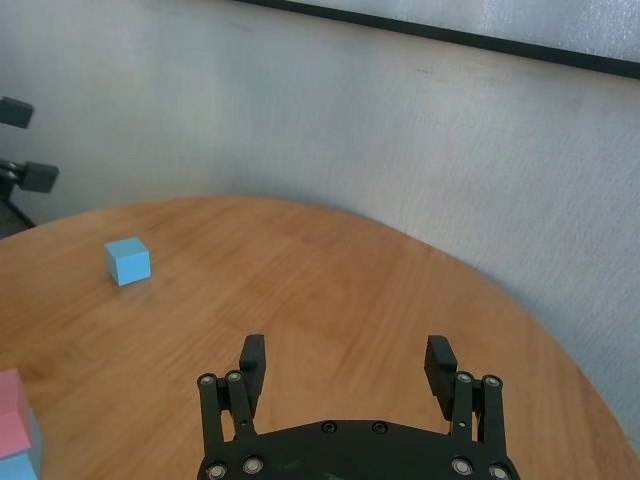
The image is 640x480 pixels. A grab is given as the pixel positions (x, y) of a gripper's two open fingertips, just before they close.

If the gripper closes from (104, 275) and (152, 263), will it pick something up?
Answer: Yes

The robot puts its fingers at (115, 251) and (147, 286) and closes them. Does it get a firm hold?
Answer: Yes

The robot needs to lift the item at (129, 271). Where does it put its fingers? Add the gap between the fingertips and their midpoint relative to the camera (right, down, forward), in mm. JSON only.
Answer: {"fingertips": [[99, 276], [155, 260]], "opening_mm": 53, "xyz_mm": [-184, 25, 378]}

